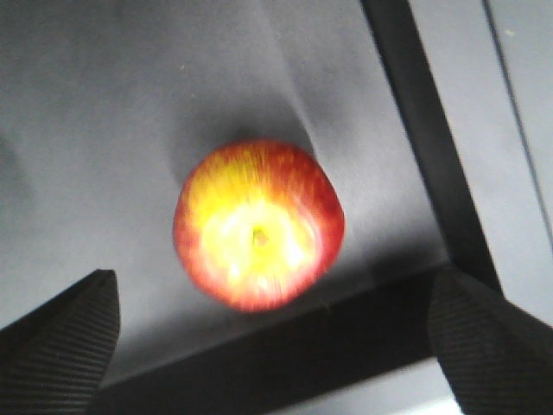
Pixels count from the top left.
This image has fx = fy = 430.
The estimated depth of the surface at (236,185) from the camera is 16 cm.
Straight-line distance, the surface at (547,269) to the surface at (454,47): 10 cm.
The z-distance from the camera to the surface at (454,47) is 16 cm.
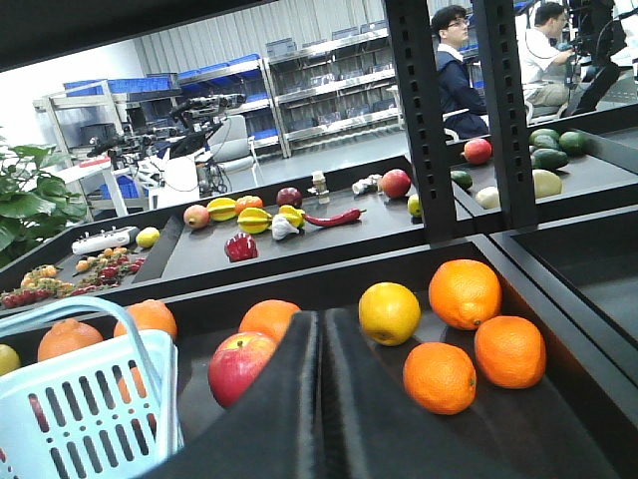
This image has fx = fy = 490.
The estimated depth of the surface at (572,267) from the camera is 75 cm.
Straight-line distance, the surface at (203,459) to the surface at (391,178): 126 cm.
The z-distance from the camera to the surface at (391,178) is 129 cm.
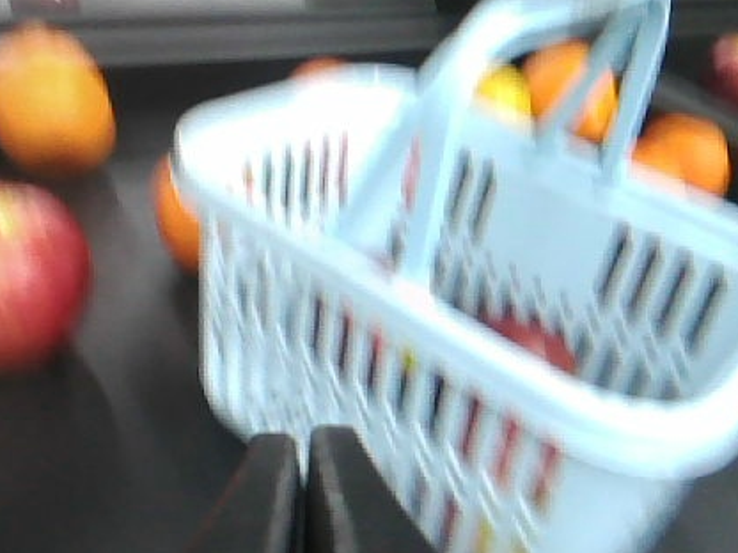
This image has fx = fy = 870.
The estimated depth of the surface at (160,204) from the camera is 56 cm.
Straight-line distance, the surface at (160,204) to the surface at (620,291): 28 cm.
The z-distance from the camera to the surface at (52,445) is 42 cm.
